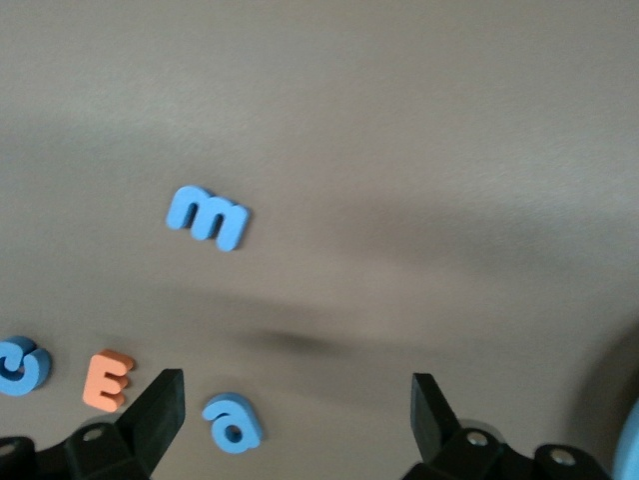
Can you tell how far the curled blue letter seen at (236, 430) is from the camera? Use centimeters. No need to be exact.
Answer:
about 22 cm
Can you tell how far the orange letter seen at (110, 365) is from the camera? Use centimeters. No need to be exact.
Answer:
about 21 cm
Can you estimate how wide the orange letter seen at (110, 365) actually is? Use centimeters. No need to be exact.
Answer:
about 2 cm
